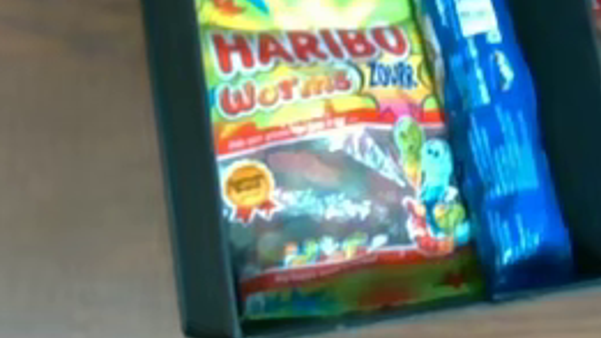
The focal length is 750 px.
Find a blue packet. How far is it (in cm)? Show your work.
Position in the image: (523, 247)
Edge pixels: (449, 128), (534, 106)
Size in pixels = sqrt((534 - 449)^2 + (128 - 106)^2) = 88 px
Physical size: about 4.0 cm
Depth = focal length * physical size / size in pixels = 750 * 4.0 / 88 = 34.1 cm
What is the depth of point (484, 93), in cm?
35.9
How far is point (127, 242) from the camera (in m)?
0.360
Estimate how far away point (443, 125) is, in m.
0.383
